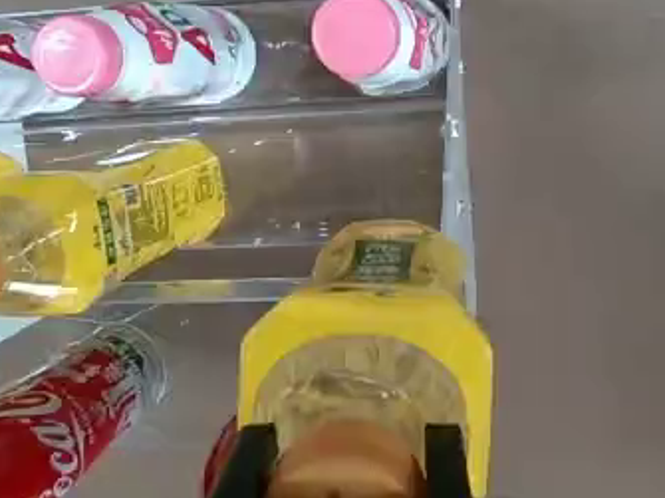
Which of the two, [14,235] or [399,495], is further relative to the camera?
[14,235]

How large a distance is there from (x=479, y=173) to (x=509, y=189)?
0.024m

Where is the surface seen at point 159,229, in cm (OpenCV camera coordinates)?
(-8.8, -1.1, 40.3)

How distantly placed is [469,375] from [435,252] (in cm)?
8.3

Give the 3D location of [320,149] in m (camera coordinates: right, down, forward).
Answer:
(-0.008, -0.073, 0.561)

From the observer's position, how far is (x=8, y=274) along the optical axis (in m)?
0.309

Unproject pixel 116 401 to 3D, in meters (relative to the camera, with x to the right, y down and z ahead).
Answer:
(-0.098, 0.069, 0.367)

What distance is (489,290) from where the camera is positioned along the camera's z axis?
56.2cm

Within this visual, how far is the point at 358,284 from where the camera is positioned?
200 mm

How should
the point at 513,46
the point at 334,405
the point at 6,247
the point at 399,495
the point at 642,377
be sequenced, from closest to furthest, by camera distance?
1. the point at 399,495
2. the point at 334,405
3. the point at 6,247
4. the point at 513,46
5. the point at 642,377

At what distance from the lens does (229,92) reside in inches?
21.08

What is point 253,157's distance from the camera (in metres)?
0.574

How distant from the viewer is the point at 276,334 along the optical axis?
0.181m

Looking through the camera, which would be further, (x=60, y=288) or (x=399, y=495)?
(x=60, y=288)

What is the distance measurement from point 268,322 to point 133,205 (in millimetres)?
211

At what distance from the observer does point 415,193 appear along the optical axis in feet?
1.810

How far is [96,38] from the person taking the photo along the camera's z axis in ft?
1.226

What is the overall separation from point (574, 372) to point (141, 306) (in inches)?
12.66

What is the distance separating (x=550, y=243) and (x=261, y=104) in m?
0.234

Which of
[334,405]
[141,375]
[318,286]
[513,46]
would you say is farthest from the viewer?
[513,46]

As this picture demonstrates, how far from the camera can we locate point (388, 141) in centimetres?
54.8

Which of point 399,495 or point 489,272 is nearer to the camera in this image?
point 399,495

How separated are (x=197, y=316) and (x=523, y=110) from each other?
0.865 ft
